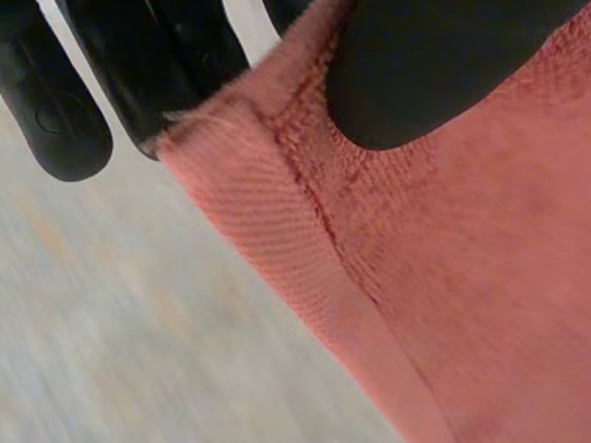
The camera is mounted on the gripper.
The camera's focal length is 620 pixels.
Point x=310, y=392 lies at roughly 60.5 centimeters from the camera.
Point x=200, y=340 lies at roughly 61.3 centimeters from the camera.
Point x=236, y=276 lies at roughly 62.3 centimeters from the camera.
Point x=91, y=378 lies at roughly 60.8 centimeters from the camera.
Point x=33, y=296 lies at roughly 62.1 centimeters from the camera.
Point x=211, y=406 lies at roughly 60.3 centimeters from the camera.
